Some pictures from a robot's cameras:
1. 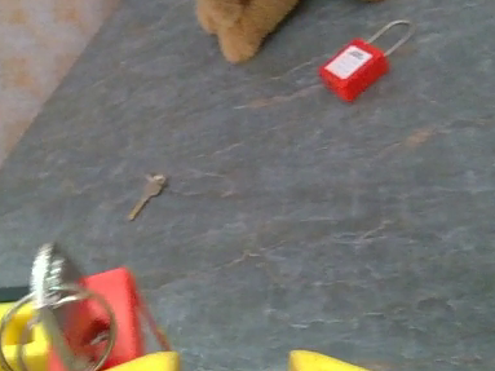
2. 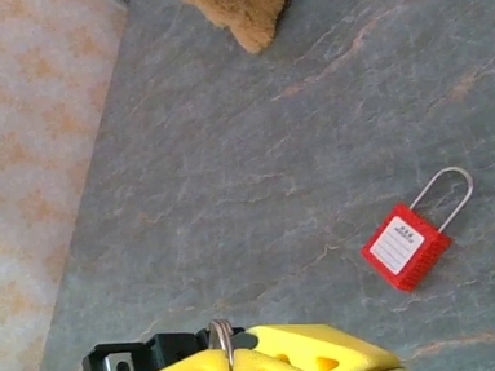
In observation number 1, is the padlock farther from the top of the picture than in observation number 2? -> No
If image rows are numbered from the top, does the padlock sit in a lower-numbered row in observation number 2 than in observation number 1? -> No
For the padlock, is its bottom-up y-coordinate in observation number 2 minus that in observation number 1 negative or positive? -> Negative
